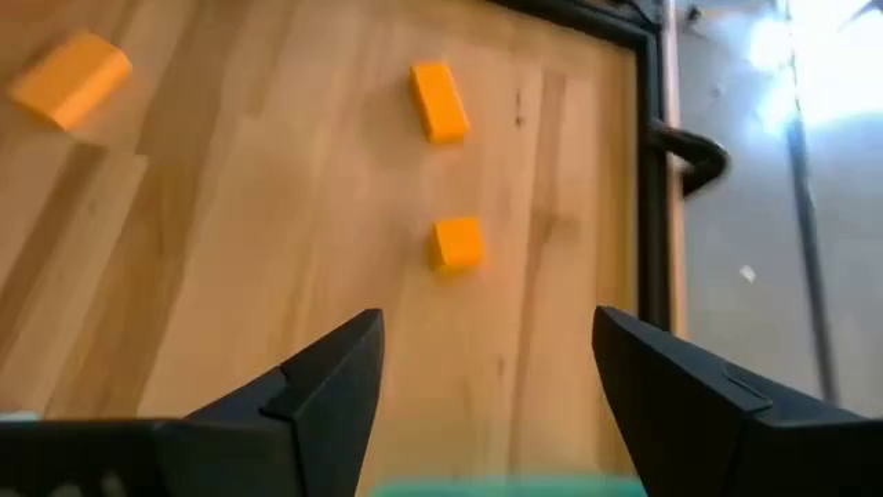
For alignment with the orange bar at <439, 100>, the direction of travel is left.
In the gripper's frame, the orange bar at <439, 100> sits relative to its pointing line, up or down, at 4.3 cm up.
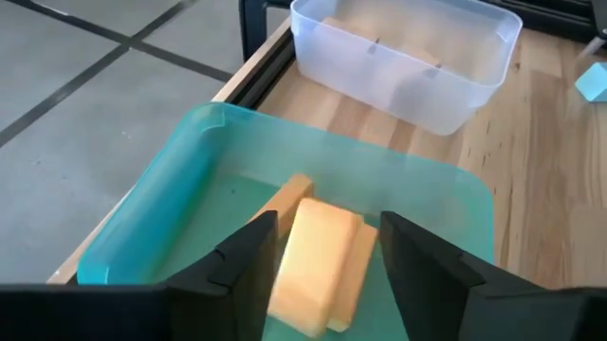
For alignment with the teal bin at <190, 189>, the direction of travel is left.
